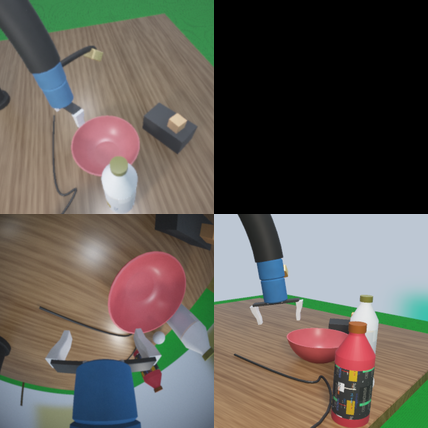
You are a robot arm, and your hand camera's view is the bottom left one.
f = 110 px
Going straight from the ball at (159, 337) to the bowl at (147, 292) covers 162mm.
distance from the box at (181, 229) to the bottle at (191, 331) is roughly 188mm
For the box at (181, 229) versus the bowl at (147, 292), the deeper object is the bowl.
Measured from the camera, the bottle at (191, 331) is 179mm away.
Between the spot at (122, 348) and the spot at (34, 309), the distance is 287mm.
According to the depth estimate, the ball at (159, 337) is 319mm from the camera.
